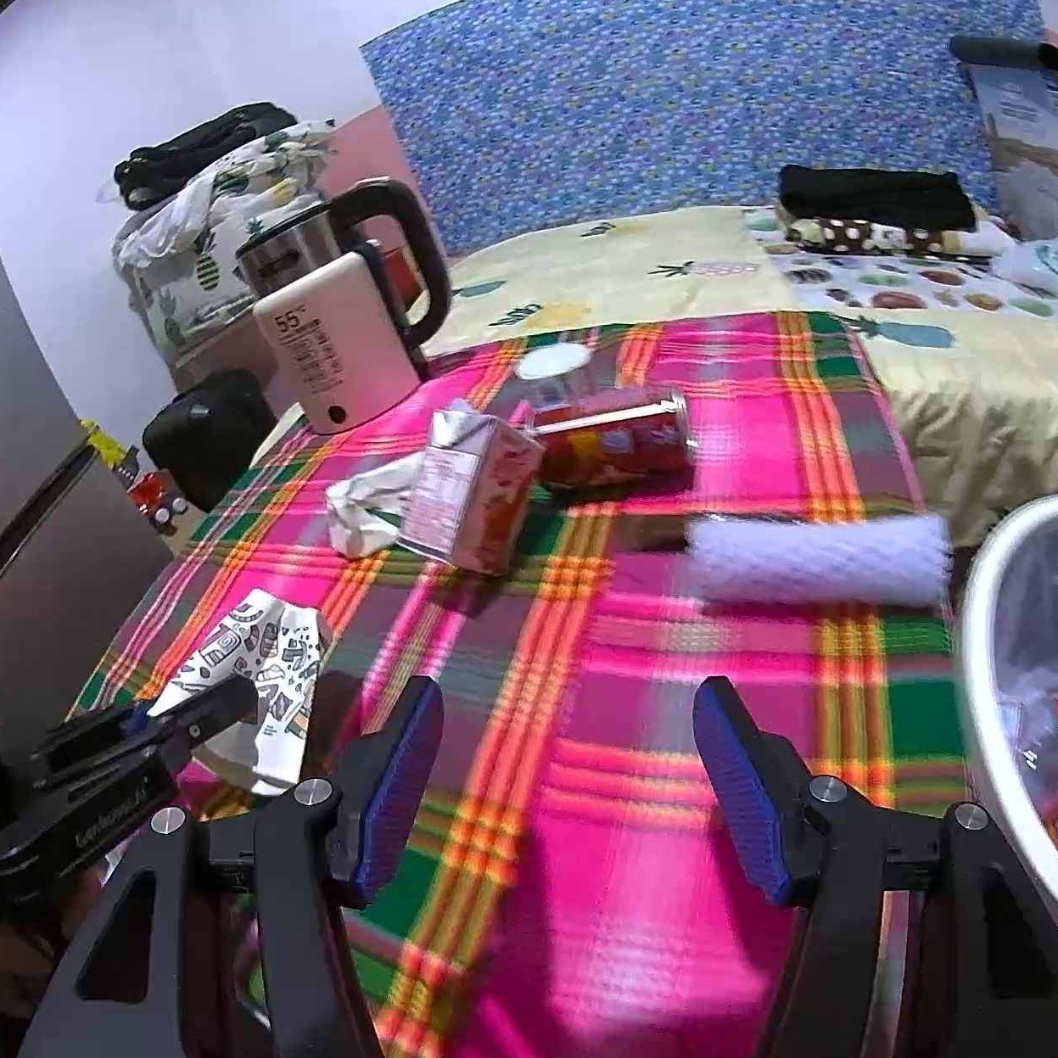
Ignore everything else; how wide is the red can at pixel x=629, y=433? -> Approx. 5.0 cm.
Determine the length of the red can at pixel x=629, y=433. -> Approx. 7.6 cm.
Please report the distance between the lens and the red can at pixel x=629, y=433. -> Approx. 25.7 cm.
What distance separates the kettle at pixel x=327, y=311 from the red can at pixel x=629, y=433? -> Approx. 31.9 cm.
